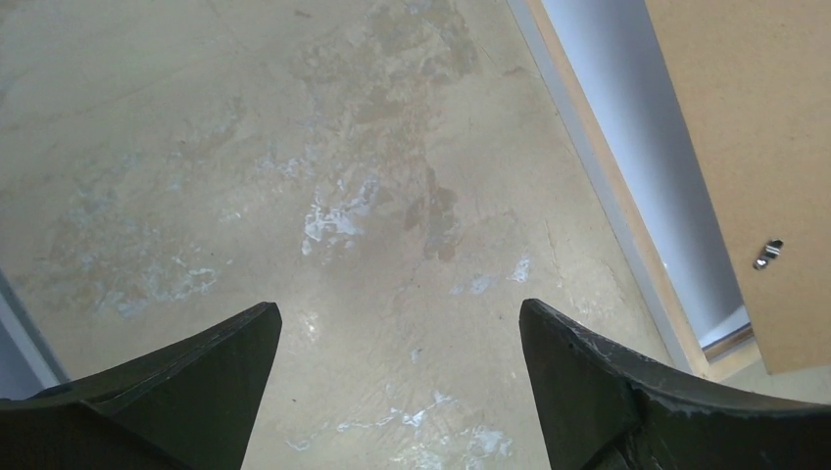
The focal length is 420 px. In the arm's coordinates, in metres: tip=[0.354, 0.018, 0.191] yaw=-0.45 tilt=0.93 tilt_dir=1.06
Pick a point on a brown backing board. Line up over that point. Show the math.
Brown backing board: at (746, 49)
Spot straight below the gripper: (392, 293)
Offset right in the picture ≈ 0.189 m
Offset up in the picture ≈ 0.137 m
Picture right, in the arm's axes = (cos(yaw), sin(yaw)) = (cos(-0.45), sin(-0.45)) = (0.900, -0.435)
Picture up, in the arm's axes = (-sin(yaw), cos(yaw)) = (0.435, 0.900)
Move = offset right · picture right + offset up · picture up = 0.189 · (0.900, -0.435) + 0.137 · (0.435, 0.900) = (0.230, 0.041) m
Target = tip + move = (0.354, 0.018) + (0.230, 0.041) = (0.584, 0.059) m
Length of the move = √(0.230² + 0.041²) = 0.234 m
Lined up to begin with (within 0.02 m)? 0.234 ≥ 0.02, so no
